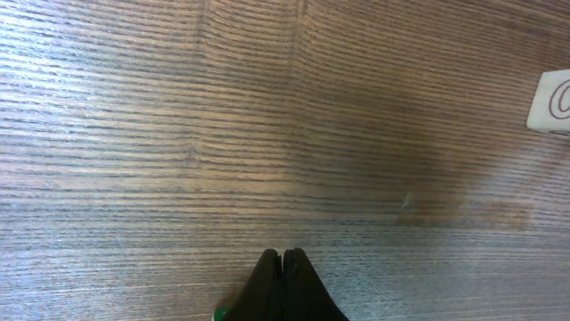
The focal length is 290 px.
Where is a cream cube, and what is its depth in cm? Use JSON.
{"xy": [549, 114], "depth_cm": 14.4}
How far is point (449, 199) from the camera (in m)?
0.150
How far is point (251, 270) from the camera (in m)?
0.128
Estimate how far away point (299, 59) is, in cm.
11.9
